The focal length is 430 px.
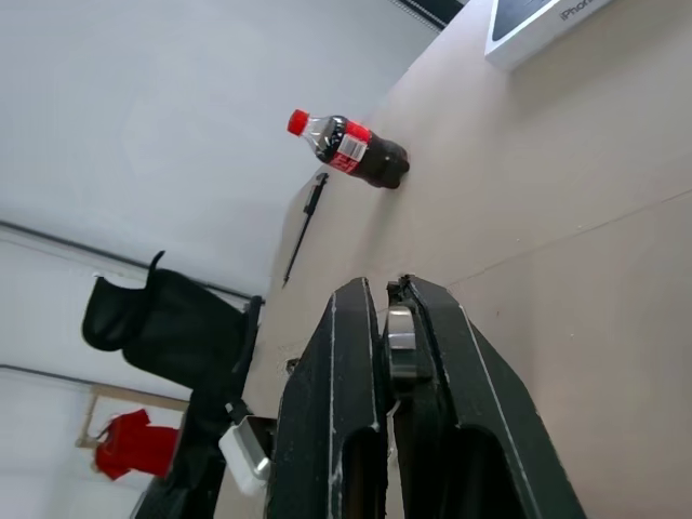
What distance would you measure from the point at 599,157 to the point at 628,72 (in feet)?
0.195

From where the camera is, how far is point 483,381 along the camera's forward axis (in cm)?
6.4

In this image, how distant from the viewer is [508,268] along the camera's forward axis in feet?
1.040

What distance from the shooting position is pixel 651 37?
10.68 inches

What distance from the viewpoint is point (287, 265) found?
859 mm

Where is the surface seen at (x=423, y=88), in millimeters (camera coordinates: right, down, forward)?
(107, -222, 551)

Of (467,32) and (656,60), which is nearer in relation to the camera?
(656,60)

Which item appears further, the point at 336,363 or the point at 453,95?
the point at 453,95

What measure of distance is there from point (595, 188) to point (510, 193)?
0.248 ft

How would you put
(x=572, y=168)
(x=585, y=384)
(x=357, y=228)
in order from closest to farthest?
(x=585, y=384) < (x=572, y=168) < (x=357, y=228)

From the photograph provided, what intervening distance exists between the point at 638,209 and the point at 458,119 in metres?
0.244

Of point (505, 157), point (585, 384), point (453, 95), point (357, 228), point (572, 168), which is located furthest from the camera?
point (357, 228)

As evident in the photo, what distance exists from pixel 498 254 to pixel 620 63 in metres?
0.153

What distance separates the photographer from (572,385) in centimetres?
24.3

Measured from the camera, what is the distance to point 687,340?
20.0cm

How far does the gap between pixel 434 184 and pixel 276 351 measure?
0.436m

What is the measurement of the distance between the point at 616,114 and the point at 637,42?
0.052 meters

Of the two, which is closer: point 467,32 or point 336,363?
point 336,363

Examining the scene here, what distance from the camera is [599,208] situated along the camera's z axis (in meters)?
0.264

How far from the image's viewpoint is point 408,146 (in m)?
0.535

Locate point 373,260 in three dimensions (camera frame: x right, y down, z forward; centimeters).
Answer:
(4.0, 0.1, 52.5)

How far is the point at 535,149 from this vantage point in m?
0.332

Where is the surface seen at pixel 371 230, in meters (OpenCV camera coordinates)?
(0.040, -0.037, 0.555)
